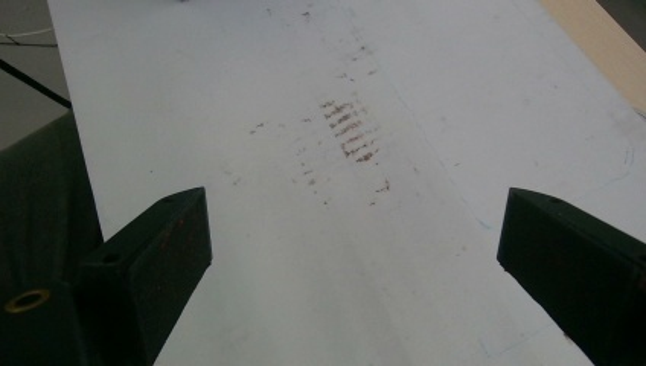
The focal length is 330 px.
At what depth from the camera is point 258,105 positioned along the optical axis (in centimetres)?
32.7

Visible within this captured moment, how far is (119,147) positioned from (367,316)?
27.3cm

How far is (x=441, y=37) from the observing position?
355 mm

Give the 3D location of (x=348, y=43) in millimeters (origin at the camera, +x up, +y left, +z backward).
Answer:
(148, -27, -352)

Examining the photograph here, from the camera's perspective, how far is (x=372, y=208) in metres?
0.293

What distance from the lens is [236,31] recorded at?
35.7cm

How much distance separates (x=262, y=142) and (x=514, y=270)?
25.5cm

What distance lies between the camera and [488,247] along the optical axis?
0.926 ft

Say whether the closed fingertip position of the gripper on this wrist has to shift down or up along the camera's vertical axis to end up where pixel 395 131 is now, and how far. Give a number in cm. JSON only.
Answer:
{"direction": "up", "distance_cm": 5.5}

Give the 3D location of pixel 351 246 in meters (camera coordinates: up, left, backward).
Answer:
(-0.054, -0.024, -0.282)

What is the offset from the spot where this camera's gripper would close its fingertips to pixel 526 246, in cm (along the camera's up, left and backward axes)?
(-1.0, -4.5, 2.6)

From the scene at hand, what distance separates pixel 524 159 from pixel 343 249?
0.627ft

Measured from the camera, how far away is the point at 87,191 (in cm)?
35.3

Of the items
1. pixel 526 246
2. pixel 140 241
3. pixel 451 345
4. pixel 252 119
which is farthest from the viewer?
pixel 252 119

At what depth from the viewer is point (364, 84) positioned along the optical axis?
13.19 inches

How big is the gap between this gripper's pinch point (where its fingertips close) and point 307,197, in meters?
0.186

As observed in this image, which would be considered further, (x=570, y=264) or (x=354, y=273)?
(x=354, y=273)

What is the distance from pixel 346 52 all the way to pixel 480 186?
0.190 metres

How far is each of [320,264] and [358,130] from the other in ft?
0.428

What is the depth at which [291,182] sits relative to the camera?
0.987 ft

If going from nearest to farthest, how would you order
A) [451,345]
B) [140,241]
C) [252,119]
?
[140,241], [451,345], [252,119]

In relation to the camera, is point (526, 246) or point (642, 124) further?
point (642, 124)

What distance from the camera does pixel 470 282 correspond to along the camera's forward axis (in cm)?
27.3

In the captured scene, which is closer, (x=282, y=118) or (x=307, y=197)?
(x=307, y=197)

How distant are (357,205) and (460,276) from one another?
10.4cm

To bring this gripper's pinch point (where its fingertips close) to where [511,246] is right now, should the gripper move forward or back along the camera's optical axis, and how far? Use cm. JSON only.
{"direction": "back", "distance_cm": 1.9}

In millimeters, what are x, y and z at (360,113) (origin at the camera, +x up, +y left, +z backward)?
(67, -37, -324)
